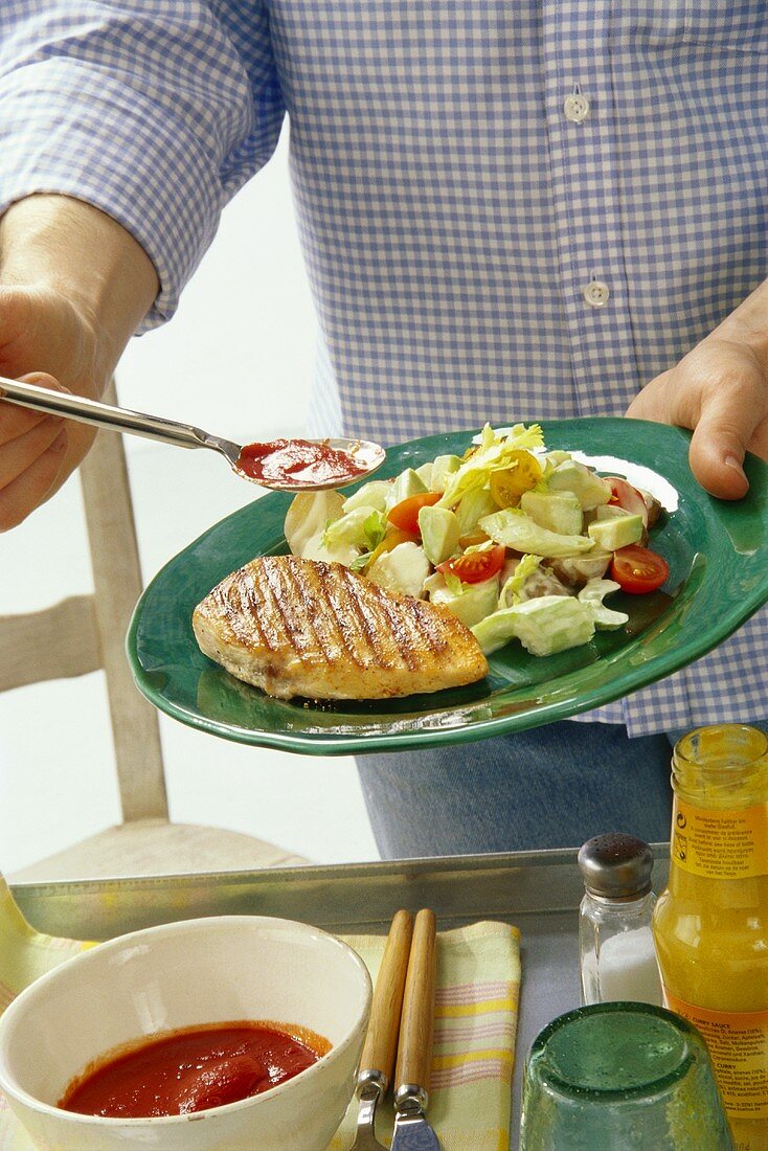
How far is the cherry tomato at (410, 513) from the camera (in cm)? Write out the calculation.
Edges: (438, 492), (413, 538)
Physical size ≈ 2.5 cm
Size in pixels = √((438 − 413)² + (538 − 492)²) = 52 px
Focal length ≈ 3200 px
Depth = focal length × physical size ÷ size in pixels = 3200 × 2.5 ÷ 52 = 153.8 cm
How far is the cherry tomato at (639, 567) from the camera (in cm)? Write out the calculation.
Edges: (609, 570), (668, 570)
Physical size ≈ 2.7 cm
Size in pixels = 668 − 609 = 59 px
Depth = focal length × physical size ÷ size in pixels = 3200 × 2.7 ÷ 59 = 146.4 cm
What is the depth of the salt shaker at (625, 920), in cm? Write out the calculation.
Edges: (613, 833), (622, 1000)
Physical size ≈ 7.1 cm
Size in pixels = √((622 − 613)² + (1000 − 833)²) = 167 px
Depth = focal length × physical size ÷ size in pixels = 3200 × 7.1 ÷ 167 = 136.0 cm
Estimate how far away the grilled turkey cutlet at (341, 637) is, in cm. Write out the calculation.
Edges: (192, 628), (479, 643)
Physical size ≈ 12.7 cm
Size in pixels = √((479 − 192)² + (643 − 628)²) = 287 px
Depth = focal length × physical size ÷ size in pixels = 3200 × 12.7 ÷ 287 = 141.6 cm
